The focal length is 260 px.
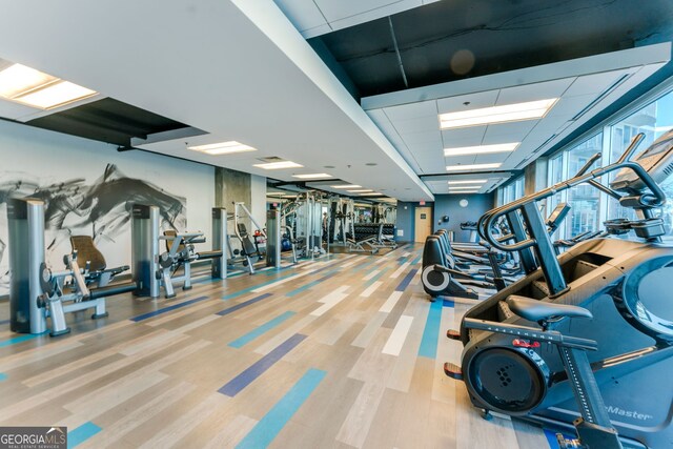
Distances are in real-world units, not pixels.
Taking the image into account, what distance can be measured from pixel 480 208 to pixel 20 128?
15586 millimetres

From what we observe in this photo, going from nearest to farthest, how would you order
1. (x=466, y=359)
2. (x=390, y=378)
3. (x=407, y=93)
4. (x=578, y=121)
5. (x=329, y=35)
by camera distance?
(x=466, y=359)
(x=390, y=378)
(x=329, y=35)
(x=407, y=93)
(x=578, y=121)

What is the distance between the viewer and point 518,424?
5.38ft

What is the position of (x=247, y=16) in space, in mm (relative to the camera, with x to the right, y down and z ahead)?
(-570, -1335, 1693)

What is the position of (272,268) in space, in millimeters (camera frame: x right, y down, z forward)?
(-1621, 1125, 6730)

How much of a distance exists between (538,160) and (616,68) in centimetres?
477

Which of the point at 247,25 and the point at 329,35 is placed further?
the point at 329,35

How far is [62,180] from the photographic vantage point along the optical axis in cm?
469

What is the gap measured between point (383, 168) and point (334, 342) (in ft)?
15.6

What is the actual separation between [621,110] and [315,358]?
522cm

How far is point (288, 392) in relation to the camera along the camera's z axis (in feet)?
6.29

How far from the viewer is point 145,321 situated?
3.20 m

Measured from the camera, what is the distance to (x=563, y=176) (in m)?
5.79

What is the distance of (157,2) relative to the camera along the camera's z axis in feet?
5.21

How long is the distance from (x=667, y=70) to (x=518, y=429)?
3998mm

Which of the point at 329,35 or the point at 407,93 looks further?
the point at 407,93

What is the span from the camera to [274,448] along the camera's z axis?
1.45 m

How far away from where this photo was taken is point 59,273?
114 inches

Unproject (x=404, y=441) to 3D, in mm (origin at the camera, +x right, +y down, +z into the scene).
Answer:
(387, 1237, 1509)

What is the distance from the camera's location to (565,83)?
2799 mm

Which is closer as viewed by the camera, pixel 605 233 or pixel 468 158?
pixel 605 233

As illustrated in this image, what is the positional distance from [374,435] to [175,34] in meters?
2.94

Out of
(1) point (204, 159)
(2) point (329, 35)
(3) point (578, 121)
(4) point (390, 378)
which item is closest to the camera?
(4) point (390, 378)
